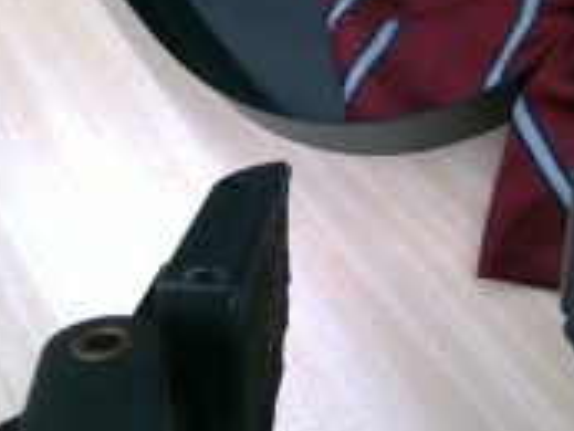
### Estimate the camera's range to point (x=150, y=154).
The depth is 22.4 centimetres.

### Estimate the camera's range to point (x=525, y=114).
The depth is 16.7 centimetres.

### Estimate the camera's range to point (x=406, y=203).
The depth is 19.5 centimetres.

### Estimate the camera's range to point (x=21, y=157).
The depth is 24.1 centimetres.

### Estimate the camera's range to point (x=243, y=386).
The depth is 7.5 centimetres.

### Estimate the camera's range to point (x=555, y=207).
The depth is 16.7 centimetres.

